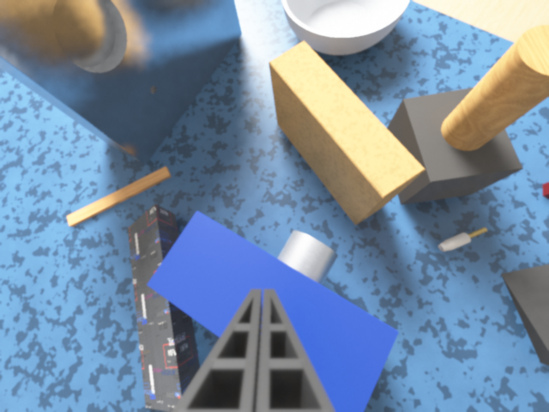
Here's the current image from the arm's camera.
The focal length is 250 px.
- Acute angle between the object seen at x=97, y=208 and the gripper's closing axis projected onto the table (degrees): 27°
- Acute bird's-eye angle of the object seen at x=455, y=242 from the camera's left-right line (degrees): 22°
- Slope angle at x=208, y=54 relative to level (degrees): 90°
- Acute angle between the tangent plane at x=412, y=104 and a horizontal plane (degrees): 0°
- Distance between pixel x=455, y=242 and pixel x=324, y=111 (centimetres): 15.3 cm
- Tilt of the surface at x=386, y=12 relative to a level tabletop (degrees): 49°
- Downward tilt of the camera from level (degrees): 73°
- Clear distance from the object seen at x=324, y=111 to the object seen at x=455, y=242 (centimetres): 5.3 cm
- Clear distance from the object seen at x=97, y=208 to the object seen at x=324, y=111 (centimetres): 12.2 cm
